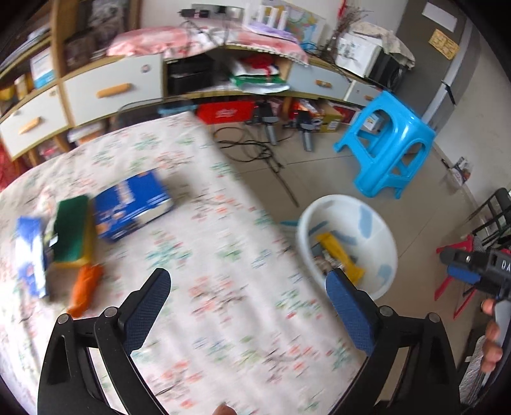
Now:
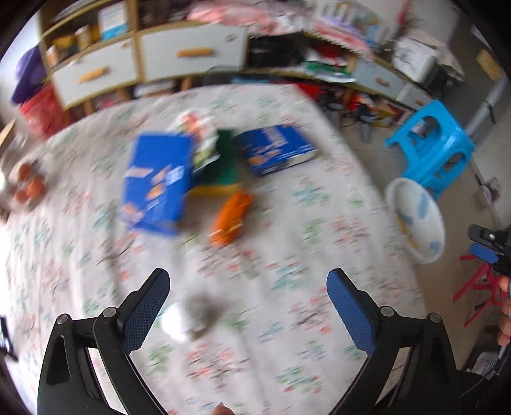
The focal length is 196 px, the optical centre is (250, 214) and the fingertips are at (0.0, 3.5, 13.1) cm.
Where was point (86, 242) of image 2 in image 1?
[11, 306]
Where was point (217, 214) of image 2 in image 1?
[75, 287]
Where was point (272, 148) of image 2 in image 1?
[117, 210]
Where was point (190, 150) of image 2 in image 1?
[41, 233]
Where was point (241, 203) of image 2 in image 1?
[87, 277]
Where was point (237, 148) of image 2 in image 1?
[91, 214]
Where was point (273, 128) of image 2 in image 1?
[124, 184]
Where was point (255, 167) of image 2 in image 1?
[100, 235]
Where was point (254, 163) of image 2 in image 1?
[100, 230]
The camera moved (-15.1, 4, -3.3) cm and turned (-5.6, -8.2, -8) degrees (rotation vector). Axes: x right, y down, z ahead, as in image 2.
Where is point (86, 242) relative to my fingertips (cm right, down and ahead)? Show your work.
Same point in image 1: (11, 306)
Lens distortion: too large to triangulate
Depth ≈ 17.5 cm
Right of the camera ≈ -19.9 cm
Down from the camera ≈ 3.4 cm
From the fingertips = (right, down, depth) - fingertips = (-19.9, 3.4, 17.5) - (0.0, 3.5, 13.1) = (-19.9, -0.1, 4.4) cm
Would the fingertips close on that exact spot? no
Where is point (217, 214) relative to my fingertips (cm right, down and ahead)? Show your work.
Same point in image 1: (75, 287)
Lens distortion: too large to triangulate
Depth ≈ 22.2 cm
Right of the camera = (x - centre x) * depth / focal length = (217 - 250) * 22.2 / 196 = -3.7 cm
Down from the camera = (y - centre y) * depth / focal length = (214 - 214) * 22.2 / 196 = 0.0 cm
From the fingertips = (right, down, depth) - fingertips = (-3.7, 0.0, 22.2) - (0.0, 3.5, 13.1) = (-3.7, -3.5, 9.1) cm
Would the fingertips close on that exact spot? no
